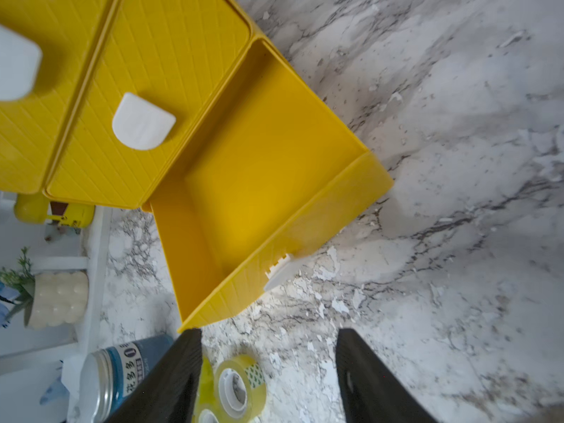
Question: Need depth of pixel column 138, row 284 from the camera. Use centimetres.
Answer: approximately 36.0 centimetres

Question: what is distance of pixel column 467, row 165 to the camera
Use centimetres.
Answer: approximately 15.1 centimetres

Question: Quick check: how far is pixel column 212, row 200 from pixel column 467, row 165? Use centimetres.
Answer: approximately 22.5 centimetres

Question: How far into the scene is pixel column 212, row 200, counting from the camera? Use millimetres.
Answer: approximately 270 millimetres

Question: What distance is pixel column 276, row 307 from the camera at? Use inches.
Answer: approximately 8.3 inches

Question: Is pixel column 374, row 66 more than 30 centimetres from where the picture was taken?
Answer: nope

